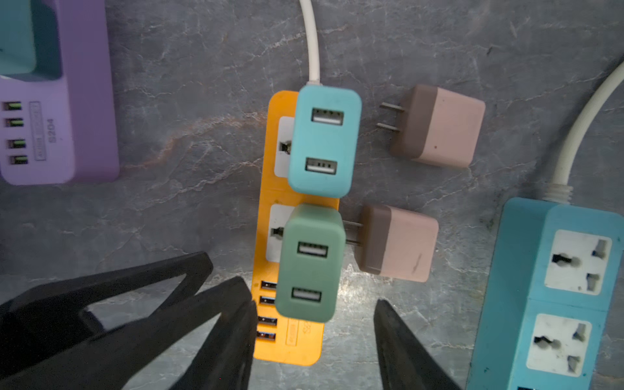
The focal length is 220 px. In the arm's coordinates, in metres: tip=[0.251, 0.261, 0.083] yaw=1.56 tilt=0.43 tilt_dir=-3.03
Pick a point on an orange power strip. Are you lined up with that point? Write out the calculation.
Orange power strip: pixel (295, 347)
Spot straight below the gripper: (312, 312)
Gap right in the image: about -0.014 m
Gap up in the image: about -0.046 m
Image right, in the arm's axes = (cos(yaw), sin(yaw)) = (cos(1.56), sin(1.56)) = (0.011, 1.000)
Image up, in the arm's axes = (-sin(yaw), cos(yaw)) = (-1.000, 0.011)
Move = gap right * image right + gap up * image up = -0.014 * (0.011, 1.000) + (-0.046) * (-1.000, 0.011) = (0.046, -0.015) m
Goal = tip + move = (0.251, 0.261) + (0.046, -0.015) = (0.297, 0.246) m
Distance to move = sqrt(0.046^2 + (-0.015)^2) = 0.048 m
Lined up (within 0.02 m)? 0.048 >= 0.02, so no
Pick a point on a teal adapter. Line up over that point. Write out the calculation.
Teal adapter: pixel (328, 112)
Spot straight below the gripper: (312, 312)
Gap right in the image: about 0.006 m
Gap up in the image: about 0.078 m
Image right, in the arm's axes = (cos(yaw), sin(yaw)) = (cos(1.56), sin(1.56)) = (0.011, 1.000)
Image up, in the arm's axes = (-sin(yaw), cos(yaw)) = (-1.000, 0.011)
Move = gap right * image right + gap up * image up = 0.006 * (0.011, 1.000) + 0.078 * (-1.000, 0.011) = (-0.078, 0.007) m
Goal = tip + move = (0.251, 0.261) + (-0.078, 0.007) = (0.173, 0.268) m
Distance to move = sqrt((-0.078)^2 + 0.007^2) = 0.078 m
Lined up before moving (within 0.02 m)? 0.078 >= 0.02, so no
